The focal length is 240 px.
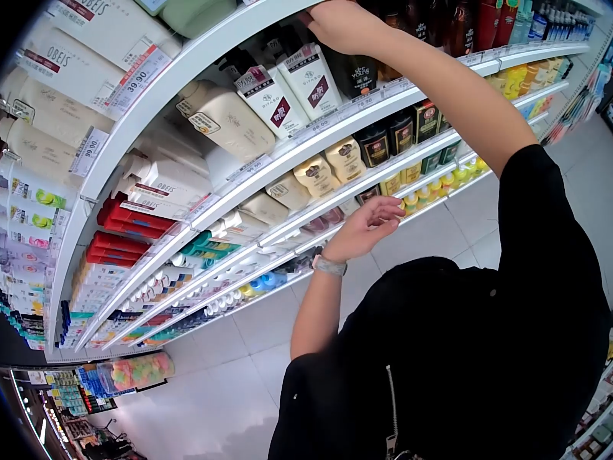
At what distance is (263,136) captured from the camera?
1.400 feet

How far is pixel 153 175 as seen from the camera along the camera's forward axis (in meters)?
0.356

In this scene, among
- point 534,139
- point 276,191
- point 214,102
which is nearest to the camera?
point 534,139

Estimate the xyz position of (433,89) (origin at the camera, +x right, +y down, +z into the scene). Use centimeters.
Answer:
(14.6, -16.9, 21.3)

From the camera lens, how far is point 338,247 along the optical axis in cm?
40.4

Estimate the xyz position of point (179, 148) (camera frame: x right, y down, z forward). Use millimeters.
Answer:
(-307, -193, 481)

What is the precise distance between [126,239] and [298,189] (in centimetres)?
50.7

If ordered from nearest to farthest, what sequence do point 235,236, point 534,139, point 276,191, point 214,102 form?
1. point 534,139
2. point 214,102
3. point 276,191
4. point 235,236

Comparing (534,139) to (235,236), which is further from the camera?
(235,236)

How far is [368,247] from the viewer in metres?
0.393

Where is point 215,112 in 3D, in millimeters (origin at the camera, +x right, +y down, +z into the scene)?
(-148, -183, 320)

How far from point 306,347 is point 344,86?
506 millimetres

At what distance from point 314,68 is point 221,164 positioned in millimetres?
329

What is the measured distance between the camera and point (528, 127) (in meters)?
0.165

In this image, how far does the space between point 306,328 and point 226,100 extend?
42.2 centimetres

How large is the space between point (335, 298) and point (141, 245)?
0.515 metres

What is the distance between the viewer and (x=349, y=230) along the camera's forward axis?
0.400 meters

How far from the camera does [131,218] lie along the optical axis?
405 millimetres

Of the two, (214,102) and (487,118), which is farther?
(214,102)

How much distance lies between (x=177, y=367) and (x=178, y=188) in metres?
2.131

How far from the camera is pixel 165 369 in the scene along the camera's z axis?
64.48 inches

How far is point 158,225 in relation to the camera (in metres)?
0.478

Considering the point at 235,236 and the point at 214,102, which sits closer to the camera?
the point at 214,102
